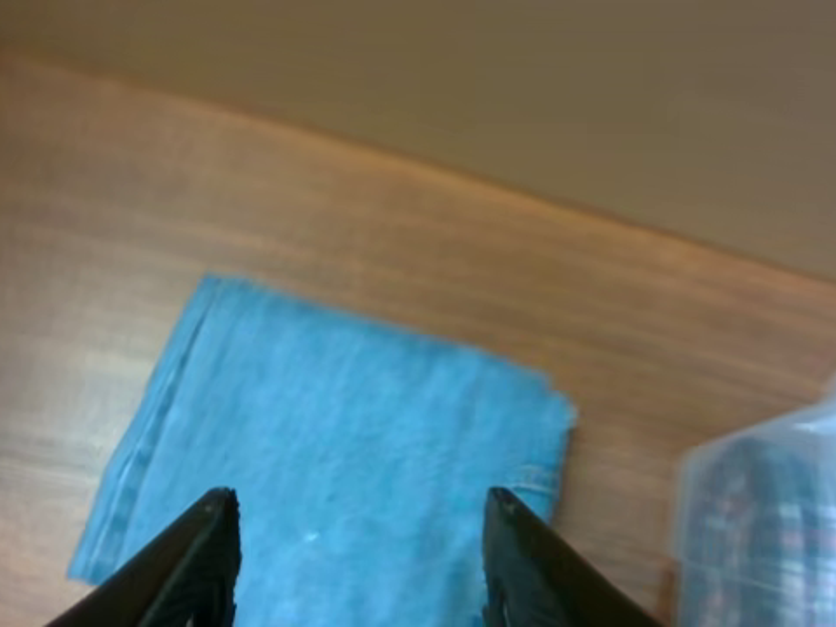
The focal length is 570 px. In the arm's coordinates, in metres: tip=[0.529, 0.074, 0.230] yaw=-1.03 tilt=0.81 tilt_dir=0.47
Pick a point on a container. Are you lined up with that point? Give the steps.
Container: pixel (800, 485)
Going straight down, the gripper lands at: (332, 519)
Error right in the picture ≈ 0.197 m
Error up in the picture ≈ 0.015 m
Picture right, in the arm's axes = (cos(yaw), sin(yaw)) = (cos(-1.03), sin(-1.03)) = (0.515, -0.857)
Picture up, in the arm's axes = (-sin(yaw), cos(yaw)) = (0.857, 0.515)
Move = error right × picture right + error up × picture up = 0.197 × (0.515, -0.857) + 0.015 × (0.857, 0.515) = (0.114, -0.161) m
New position = tip + move = (0.529, 0.074) + (0.114, -0.161) = (0.643, -0.087) m
Distance to move = √(0.114² + (-0.161)²) = 0.197 m
Lined up (within 0.02 m)? 0.197 ≥ 0.02, so no
